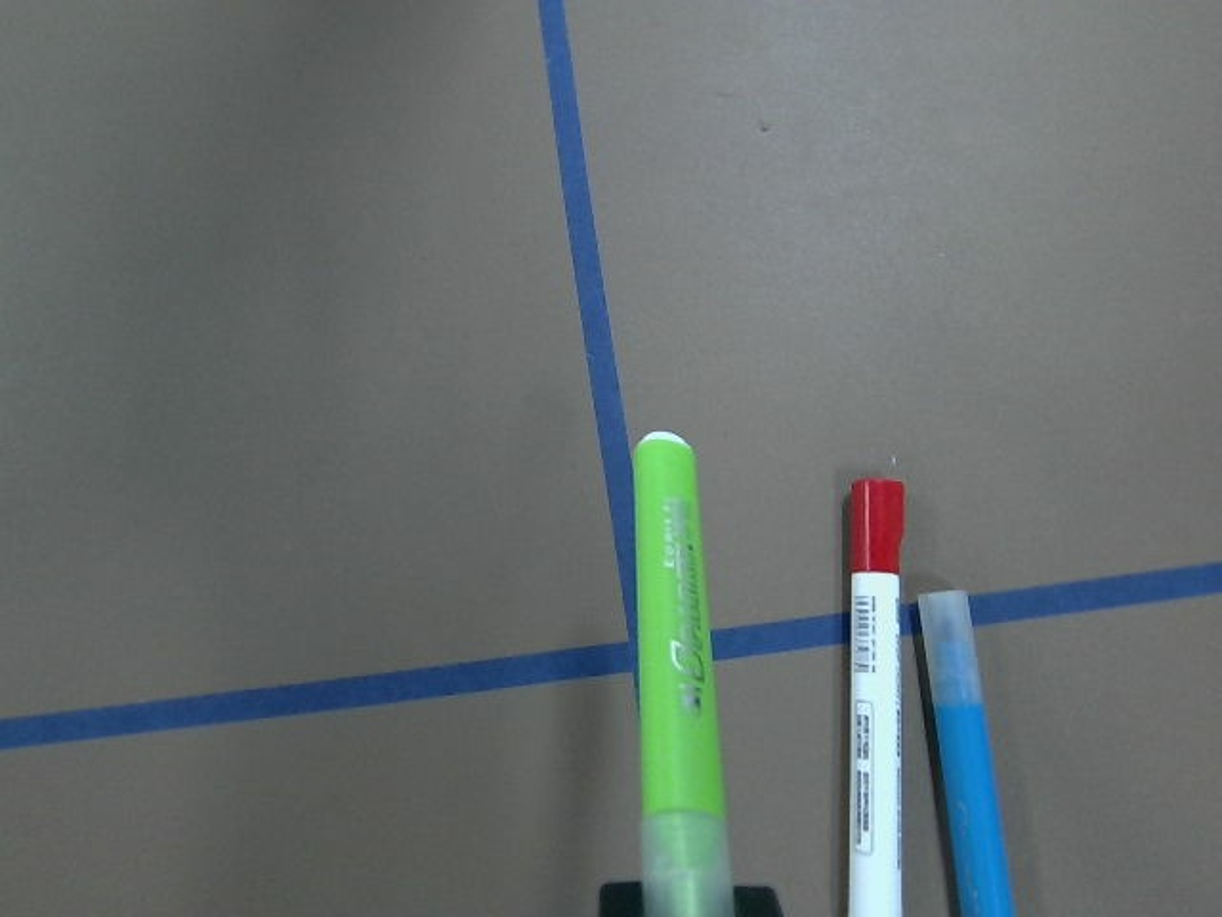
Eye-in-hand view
How far away from the viewer does the red cap sit?
Estimated at 28.7 cm.
How far are the blue pen @ [974, 812] and the lime green pen @ [684, 851] from each other?
Estimated: 15.5 cm.
The red cap, length end to end?
Around 3.0 cm, longest side.
I want to know how far the blue pen @ [974, 812] is from the camera.
26.7 cm.
Not the length, the width: how wide is the red cap?
roughly 1.6 cm
